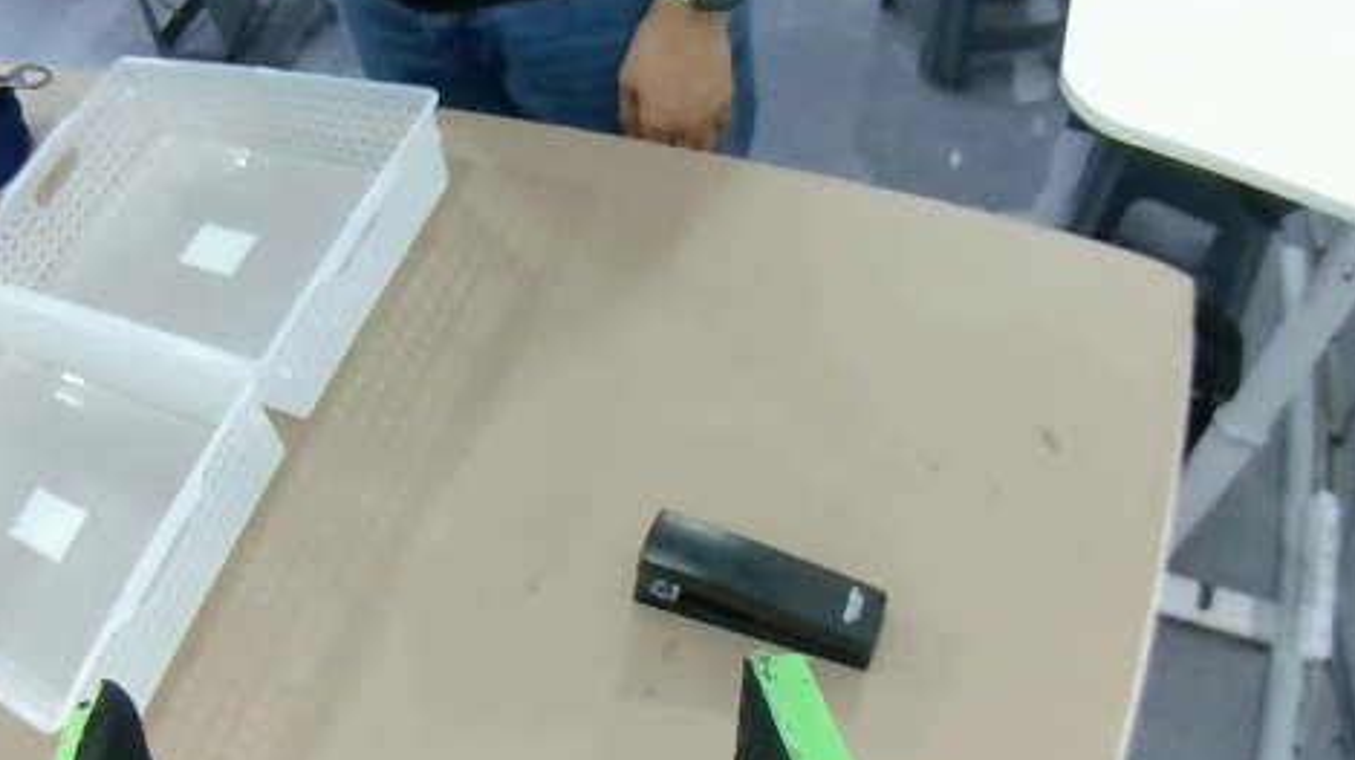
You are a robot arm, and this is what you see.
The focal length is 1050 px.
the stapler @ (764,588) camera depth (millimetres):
453
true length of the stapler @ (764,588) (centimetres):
11.2
